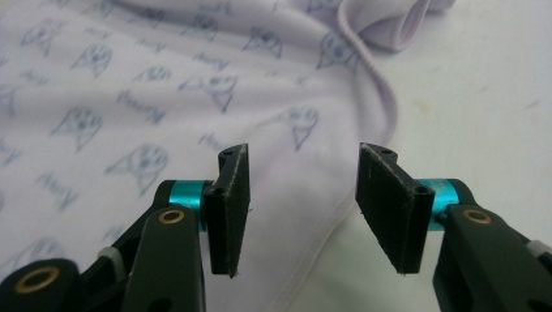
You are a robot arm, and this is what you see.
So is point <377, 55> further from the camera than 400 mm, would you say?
No.

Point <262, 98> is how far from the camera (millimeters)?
161

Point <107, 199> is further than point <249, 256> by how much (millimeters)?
20

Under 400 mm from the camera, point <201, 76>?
Yes.

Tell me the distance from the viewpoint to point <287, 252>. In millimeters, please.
115

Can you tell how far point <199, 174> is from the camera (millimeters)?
126

